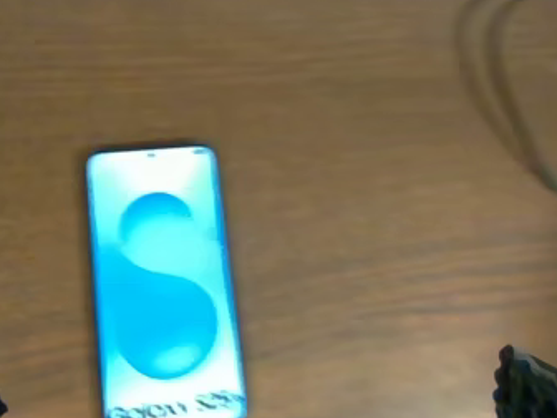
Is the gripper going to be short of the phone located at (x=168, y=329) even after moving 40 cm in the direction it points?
Nope
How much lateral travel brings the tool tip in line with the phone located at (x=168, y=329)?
4.3 cm to the left
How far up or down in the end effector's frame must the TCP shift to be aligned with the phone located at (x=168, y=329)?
12.4 cm down
